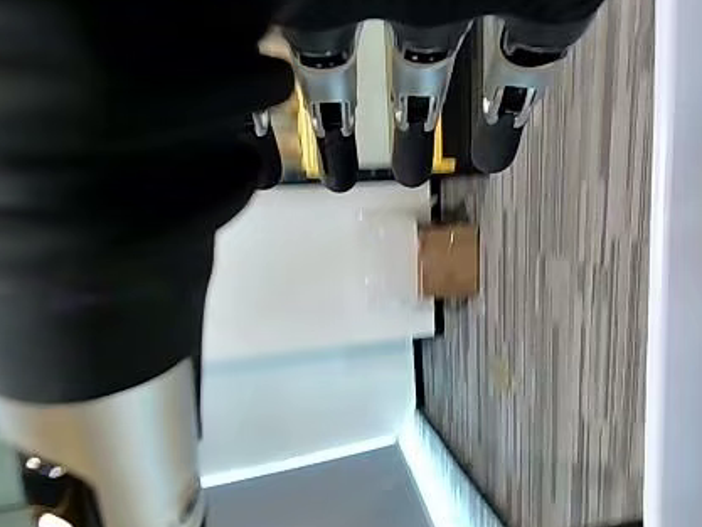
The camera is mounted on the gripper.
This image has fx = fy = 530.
Estimate how far from the lens pixel [674, 389] is. Tell me briefly. Answer: Approximately 0.271 meters.
Compared with pixel [677, 74], is pixel [122, 526] closer to the camera? Write 1 for yes and 0 for no. Answer: 1
Is pixel [53, 519] further away from the camera than pixel [665, 298]? Write 1 for yes and 0 for no. Answer: 0
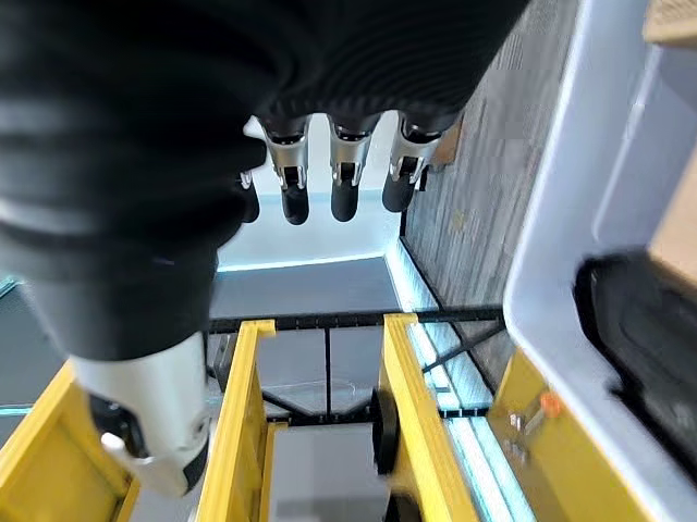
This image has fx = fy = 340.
Estimate how far from the lens pixel [174, 386] is. Tell me briefly. Answer: Approximately 0.070 meters.
Compared with pixel [83, 247], is pixel [514, 95] closer to the camera? Write 1 for yes and 0 for no. Answer: 0
Is pixel [689, 253] further away from the camera than pixel [29, 211]? Write 1 for yes and 0 for no. Answer: 1
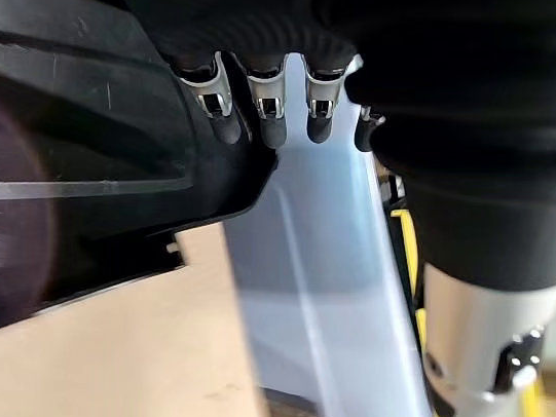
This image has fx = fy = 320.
Estimate how far from the lens pixel [513, 381] is. Tell me briefly. Answer: Approximately 0.063 meters.
Compared with pixel [75, 348], is pixel [287, 17] closer to the camera? Write 1 for yes and 0 for no. Answer: 1
Is pixel [154, 3] further away from the camera than pixel [3, 319]? Write 1 for yes and 0 for no. Answer: 0
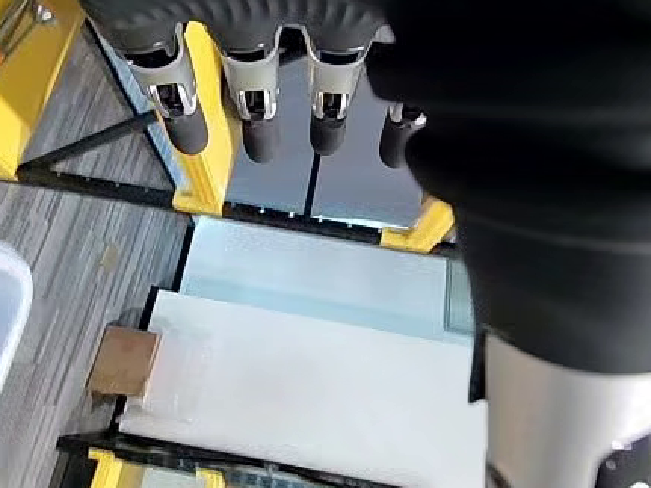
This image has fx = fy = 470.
Estimate how far from the lens pixel [647, 423] is. Tell me briefly. Answer: Approximately 0.061 meters.
Compared with pixel [191, 262], is pixel [518, 126] closer to the camera? Write 1 for yes and 0 for no. Answer: 1
Is pixel [197, 103] further away from the camera than pixel [186, 452]? Write 1 for yes and 0 for no. Answer: 0
